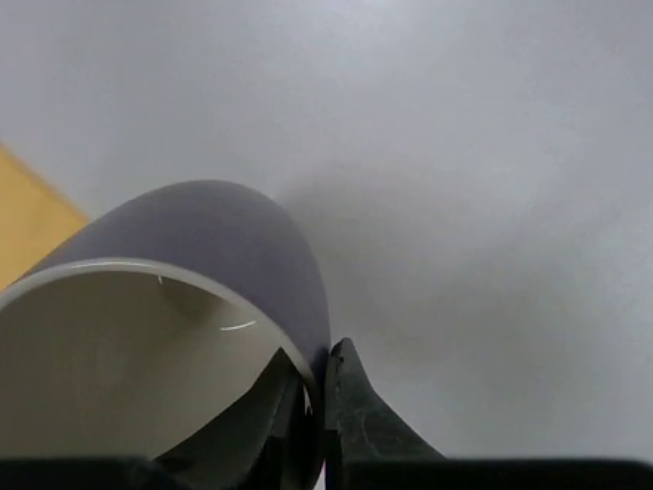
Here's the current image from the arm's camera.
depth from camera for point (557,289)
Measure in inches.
10.7 inches
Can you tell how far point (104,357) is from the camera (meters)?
0.169 meters
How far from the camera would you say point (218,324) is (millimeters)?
202 millimeters
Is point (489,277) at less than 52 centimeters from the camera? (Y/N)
Y
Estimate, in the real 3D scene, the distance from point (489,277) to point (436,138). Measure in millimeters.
71 millimeters
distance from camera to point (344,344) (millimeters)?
140 millimeters
